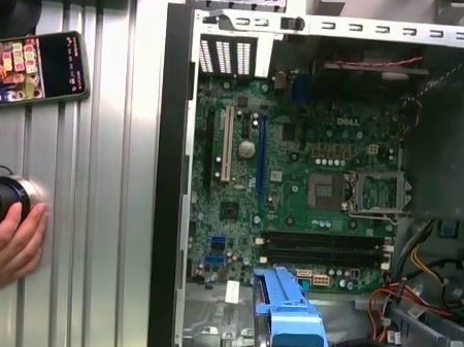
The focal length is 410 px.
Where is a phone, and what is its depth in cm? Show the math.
Location: (41, 68)
Edge pixels: (12, 40), (19, 103)
Size in pixels = sqrt((19 - 12)^2 + (103 - 40)^2) = 63 px
Real size: about 7.5 cm
Depth = focal length * real size / size in pixels = 410 * 7.5 / 63 = 48.8 cm
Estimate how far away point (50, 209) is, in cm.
48.9
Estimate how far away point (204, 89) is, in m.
0.476
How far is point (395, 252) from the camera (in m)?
0.491
